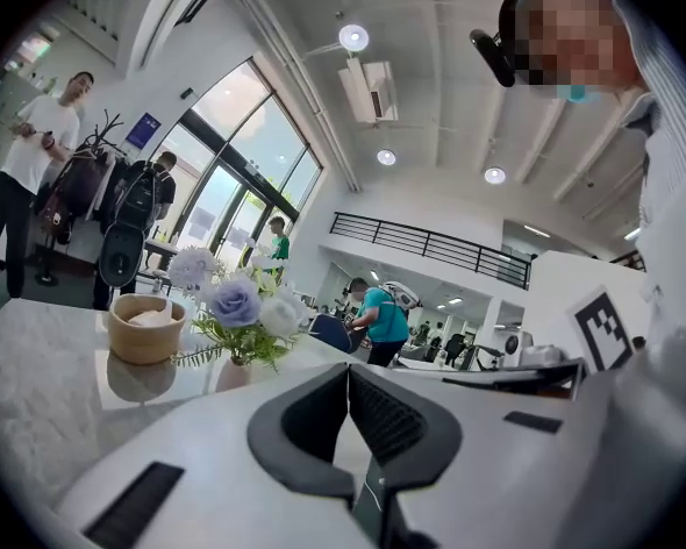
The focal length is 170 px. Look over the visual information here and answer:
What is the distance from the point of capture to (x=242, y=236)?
375.1 centimetres

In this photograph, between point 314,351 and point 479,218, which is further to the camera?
point 479,218

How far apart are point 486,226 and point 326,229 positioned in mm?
5441

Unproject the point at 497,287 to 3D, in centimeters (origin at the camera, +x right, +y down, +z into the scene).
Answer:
(430.4, 36.2, 396.3)

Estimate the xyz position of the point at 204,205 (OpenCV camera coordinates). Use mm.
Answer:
(-2647, -1326, 2739)

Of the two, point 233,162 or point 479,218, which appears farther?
point 479,218

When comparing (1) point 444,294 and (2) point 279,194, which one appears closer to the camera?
(2) point 279,194

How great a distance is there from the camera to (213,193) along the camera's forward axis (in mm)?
2820

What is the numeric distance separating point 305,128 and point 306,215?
2497mm

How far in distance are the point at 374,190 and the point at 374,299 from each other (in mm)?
5579

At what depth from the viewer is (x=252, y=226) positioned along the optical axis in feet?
12.91

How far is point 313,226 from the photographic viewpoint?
556.7cm

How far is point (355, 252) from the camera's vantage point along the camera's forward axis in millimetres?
5702

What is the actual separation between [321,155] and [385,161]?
1.98m

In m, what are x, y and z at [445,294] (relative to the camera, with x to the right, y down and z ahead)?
(3.633, 0.715, 5.654)

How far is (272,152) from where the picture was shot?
12.083 ft

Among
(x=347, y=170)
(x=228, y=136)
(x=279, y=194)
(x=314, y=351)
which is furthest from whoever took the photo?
(x=347, y=170)

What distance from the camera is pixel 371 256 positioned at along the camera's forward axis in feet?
18.01

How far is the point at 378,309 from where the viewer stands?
1815 mm

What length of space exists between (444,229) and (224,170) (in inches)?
236.19

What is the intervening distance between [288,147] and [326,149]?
126.3 centimetres

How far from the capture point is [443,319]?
7260mm

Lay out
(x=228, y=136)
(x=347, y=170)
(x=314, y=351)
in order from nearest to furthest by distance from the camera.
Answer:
(x=314, y=351)
(x=228, y=136)
(x=347, y=170)
